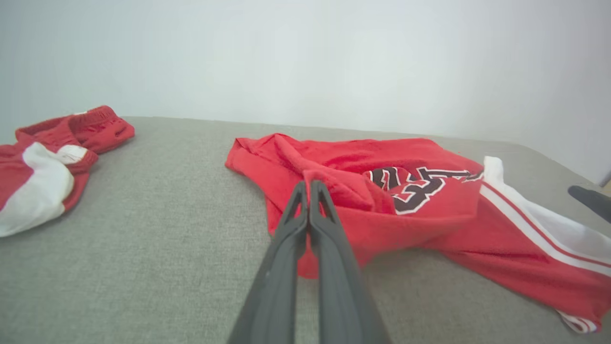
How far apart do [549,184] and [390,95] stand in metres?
0.395

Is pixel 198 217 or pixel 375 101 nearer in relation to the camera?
pixel 198 217

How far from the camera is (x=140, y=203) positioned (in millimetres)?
230

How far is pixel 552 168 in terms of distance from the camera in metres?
0.467

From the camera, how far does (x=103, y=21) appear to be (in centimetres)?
45.3

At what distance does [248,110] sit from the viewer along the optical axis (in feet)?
1.952

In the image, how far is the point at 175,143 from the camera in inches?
13.22

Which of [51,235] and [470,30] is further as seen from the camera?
[470,30]

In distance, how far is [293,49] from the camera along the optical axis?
53.5cm

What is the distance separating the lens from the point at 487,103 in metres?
0.679

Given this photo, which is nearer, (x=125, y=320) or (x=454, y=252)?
(x=125, y=320)

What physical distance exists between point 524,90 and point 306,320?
92.1 centimetres

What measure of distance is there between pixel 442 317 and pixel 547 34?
34.07 inches

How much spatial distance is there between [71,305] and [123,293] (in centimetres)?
3.4

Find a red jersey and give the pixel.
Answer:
(430, 225)

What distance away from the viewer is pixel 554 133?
77.4 cm

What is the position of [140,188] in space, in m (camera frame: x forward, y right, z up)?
(0.247, -0.183, -0.005)

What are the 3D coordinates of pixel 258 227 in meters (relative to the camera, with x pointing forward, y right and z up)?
(0.224, -0.046, -0.044)
